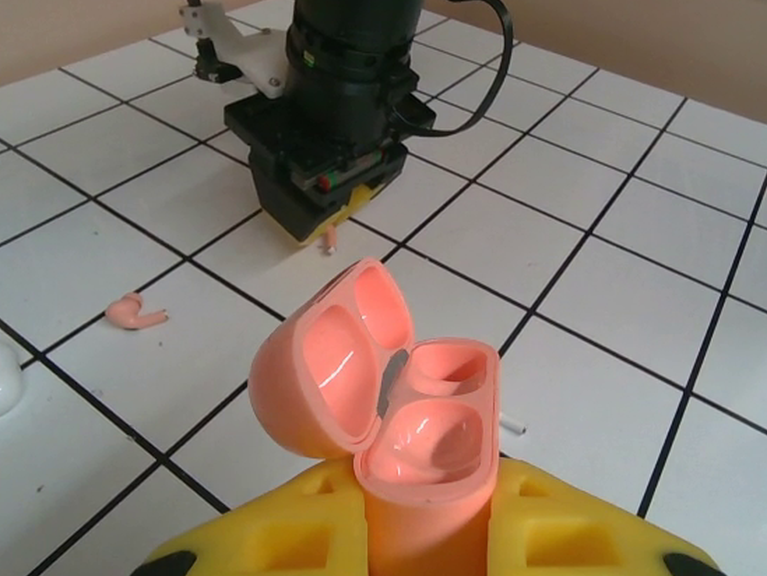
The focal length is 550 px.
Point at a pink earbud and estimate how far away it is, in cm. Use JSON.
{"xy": [125, 311], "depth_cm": 31.2}
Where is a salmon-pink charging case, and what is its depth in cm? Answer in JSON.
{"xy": [425, 463], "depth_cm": 8.9}
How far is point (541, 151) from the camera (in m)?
0.484
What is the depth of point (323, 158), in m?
0.275
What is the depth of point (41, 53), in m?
0.514
